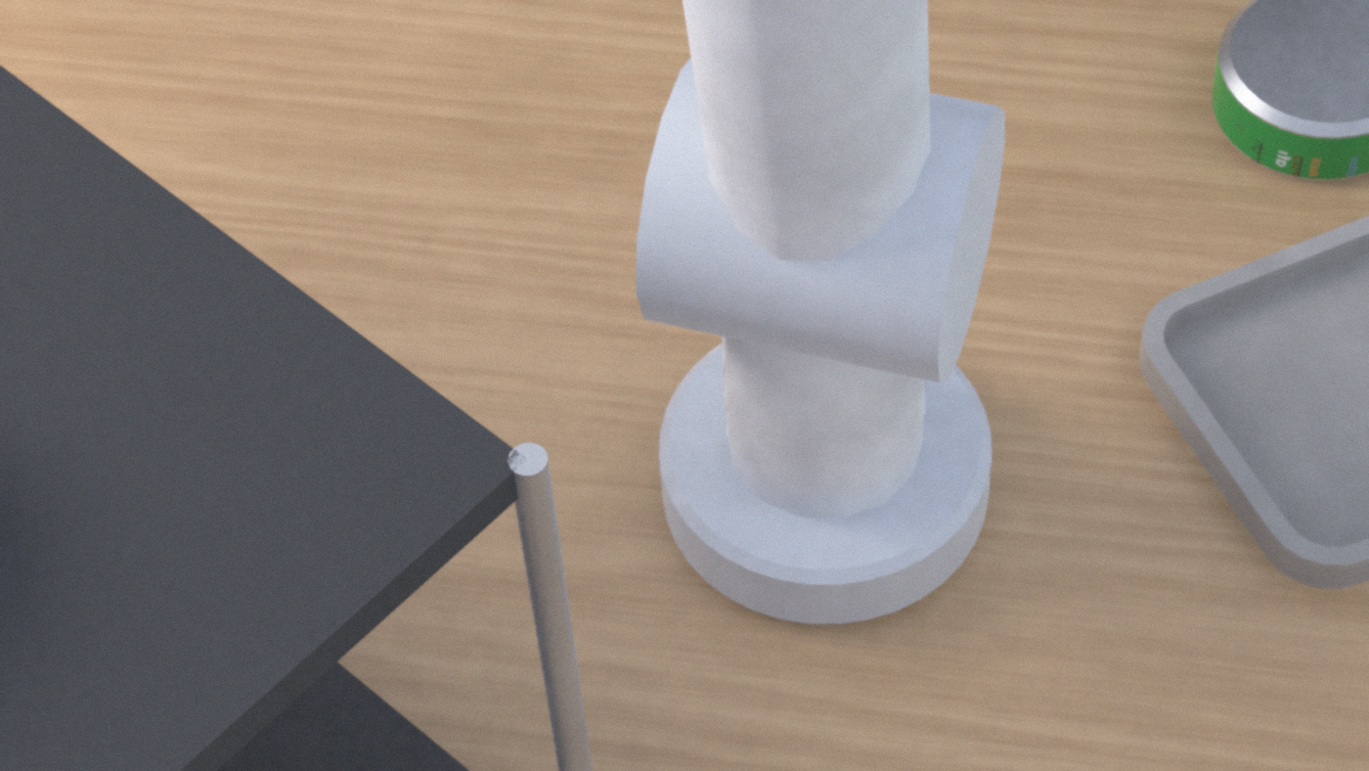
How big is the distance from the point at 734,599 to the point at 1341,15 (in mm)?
364

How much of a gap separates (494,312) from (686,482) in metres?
0.140

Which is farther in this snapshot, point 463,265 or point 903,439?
point 463,265

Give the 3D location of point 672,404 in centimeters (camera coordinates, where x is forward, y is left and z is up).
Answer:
(106.5, 0.5, -0.7)

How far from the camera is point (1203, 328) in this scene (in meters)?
1.113

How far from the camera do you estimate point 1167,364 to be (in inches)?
42.77

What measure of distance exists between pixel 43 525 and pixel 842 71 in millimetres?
258

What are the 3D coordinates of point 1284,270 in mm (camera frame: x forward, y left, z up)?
(1114, -237, 45)

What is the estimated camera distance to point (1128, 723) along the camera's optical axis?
3.322ft

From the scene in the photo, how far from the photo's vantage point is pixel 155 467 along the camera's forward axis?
2.551 feet

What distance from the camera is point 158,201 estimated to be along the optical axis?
0.835 metres

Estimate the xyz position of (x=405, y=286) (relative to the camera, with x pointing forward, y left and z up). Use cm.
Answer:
(114.7, 11.4, 4.0)

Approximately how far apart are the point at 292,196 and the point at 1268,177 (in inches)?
15.94

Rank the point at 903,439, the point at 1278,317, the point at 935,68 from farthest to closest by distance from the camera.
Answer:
1. the point at 935,68
2. the point at 1278,317
3. the point at 903,439

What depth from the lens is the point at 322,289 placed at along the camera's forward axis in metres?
1.148

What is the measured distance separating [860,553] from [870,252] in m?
0.160

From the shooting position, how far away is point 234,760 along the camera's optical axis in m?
1.004

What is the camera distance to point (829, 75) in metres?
0.811

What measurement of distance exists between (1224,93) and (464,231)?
0.317 meters

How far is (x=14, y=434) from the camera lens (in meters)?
0.786

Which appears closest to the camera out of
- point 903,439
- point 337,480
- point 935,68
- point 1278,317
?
point 337,480
